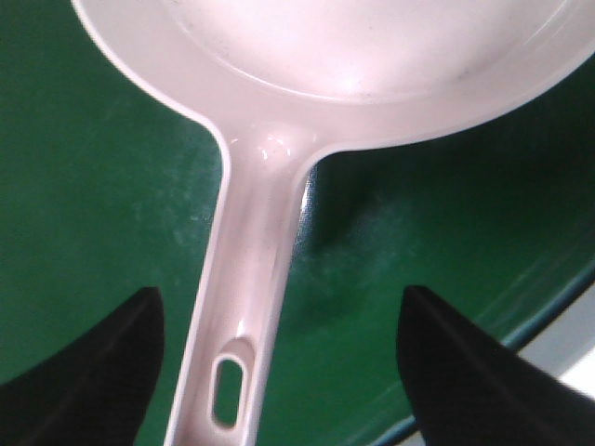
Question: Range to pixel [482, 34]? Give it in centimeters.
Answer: 18.8 centimetres.

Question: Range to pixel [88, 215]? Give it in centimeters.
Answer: 27.1 centimetres.

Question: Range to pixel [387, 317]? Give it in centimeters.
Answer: 22.9 centimetres.

